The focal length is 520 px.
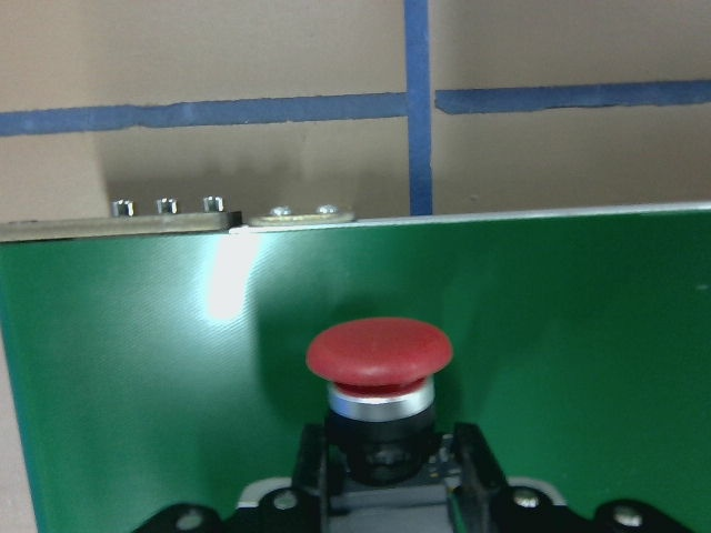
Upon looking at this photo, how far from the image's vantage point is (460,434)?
13.9 cm

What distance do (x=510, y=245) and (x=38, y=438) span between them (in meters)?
0.168

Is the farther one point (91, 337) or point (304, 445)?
point (91, 337)

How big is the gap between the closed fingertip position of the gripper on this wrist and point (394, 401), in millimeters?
35

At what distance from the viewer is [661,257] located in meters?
0.164

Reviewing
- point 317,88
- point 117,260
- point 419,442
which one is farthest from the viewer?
point 317,88

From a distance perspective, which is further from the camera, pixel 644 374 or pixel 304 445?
pixel 644 374

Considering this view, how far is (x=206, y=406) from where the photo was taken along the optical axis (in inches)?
6.72

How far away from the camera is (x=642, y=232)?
0.163 m

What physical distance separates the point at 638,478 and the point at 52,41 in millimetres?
282

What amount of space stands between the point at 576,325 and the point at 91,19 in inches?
8.83

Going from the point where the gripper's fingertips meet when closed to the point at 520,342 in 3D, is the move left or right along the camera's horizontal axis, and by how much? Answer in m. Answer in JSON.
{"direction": "right", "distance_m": 0.041}

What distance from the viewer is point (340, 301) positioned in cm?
16.5

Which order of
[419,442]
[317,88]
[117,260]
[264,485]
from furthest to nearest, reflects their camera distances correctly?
[317,88] → [117,260] → [419,442] → [264,485]

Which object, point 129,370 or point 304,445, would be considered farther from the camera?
point 129,370

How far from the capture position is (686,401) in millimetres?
173

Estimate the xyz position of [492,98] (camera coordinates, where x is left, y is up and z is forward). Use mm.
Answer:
(-58, 73, 222)

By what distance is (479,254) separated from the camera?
16.3cm

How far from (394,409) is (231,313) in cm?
6.3

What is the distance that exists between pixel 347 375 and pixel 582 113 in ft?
0.540

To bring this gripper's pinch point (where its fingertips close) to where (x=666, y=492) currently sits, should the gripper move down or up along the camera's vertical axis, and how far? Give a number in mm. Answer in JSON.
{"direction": "down", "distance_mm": 20}

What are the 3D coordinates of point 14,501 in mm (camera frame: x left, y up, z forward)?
(167, -113, 249)

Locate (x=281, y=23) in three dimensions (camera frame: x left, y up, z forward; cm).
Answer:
(3.2, 10.3, 21.5)

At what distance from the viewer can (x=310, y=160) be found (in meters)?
0.225

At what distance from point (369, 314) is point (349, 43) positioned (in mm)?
121

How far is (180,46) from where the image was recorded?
21.6 centimetres

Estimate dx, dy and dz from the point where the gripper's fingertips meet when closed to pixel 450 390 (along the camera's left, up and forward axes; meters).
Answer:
(-0.018, 0.017, 0.011)
